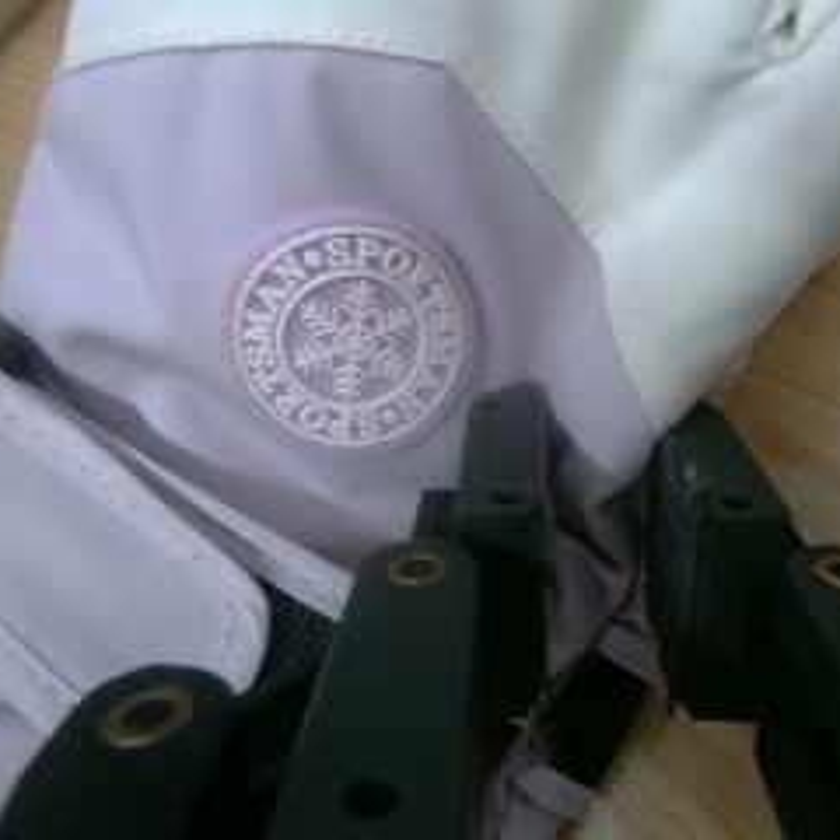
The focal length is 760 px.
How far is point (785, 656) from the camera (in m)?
0.071
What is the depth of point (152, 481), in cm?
9.6
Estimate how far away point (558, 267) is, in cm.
9.4
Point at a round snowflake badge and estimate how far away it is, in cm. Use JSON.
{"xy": [351, 334], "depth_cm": 9.1}
